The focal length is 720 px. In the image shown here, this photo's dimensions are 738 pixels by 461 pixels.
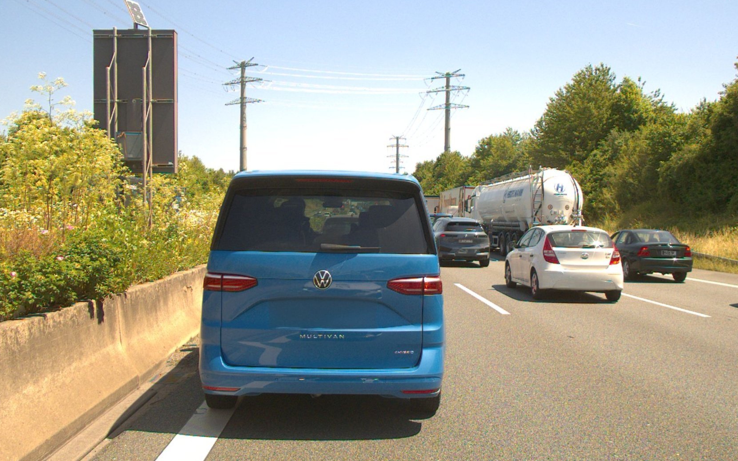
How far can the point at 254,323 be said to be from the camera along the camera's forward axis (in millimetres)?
5001

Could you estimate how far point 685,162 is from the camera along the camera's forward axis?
136ft

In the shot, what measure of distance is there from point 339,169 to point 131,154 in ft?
19.5

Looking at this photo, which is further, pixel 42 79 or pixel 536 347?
pixel 536 347

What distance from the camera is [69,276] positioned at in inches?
210

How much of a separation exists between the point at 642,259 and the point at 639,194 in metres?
35.6

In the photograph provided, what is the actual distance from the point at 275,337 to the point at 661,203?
49.7 metres

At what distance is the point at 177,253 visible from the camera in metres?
9.29

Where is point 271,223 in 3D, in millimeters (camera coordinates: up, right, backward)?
(47, -682, -4982)

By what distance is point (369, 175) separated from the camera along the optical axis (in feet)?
16.4

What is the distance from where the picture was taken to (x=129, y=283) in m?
6.90

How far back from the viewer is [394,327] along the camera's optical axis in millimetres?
5025

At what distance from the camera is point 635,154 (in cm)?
5323

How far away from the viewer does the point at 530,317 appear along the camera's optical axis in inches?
458

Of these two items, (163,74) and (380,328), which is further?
(163,74)

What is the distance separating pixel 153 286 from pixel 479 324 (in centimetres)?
509

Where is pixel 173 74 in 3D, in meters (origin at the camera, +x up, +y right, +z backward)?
(2.27, -2.98, -10.84)

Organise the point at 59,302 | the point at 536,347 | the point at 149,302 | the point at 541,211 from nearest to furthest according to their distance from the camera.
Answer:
the point at 59,302 → the point at 149,302 → the point at 536,347 → the point at 541,211

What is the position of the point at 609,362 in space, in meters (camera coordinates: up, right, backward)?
(-1.38, 2.64, -7.89)

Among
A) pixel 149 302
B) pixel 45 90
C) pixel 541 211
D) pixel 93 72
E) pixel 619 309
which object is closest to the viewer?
pixel 45 90

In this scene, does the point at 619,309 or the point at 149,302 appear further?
the point at 619,309

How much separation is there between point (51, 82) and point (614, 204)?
52.0m

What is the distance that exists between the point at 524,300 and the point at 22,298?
11.0m
